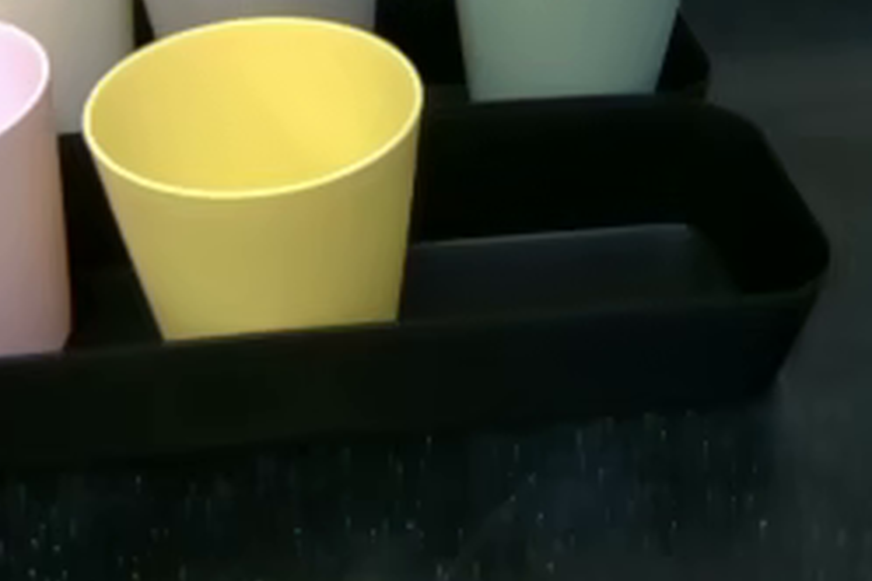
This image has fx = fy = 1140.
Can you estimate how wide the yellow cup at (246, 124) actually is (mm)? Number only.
66
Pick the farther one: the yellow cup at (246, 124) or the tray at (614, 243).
tray
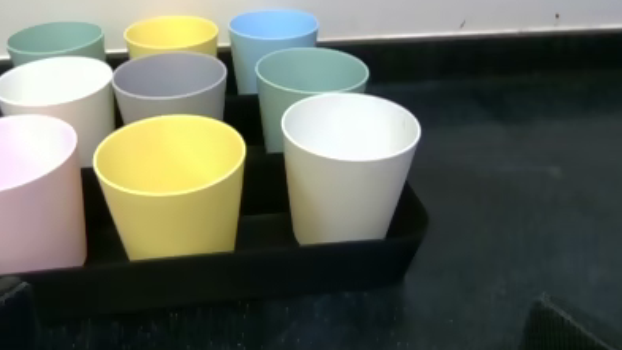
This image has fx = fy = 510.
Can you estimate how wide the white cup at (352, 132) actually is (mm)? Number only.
63
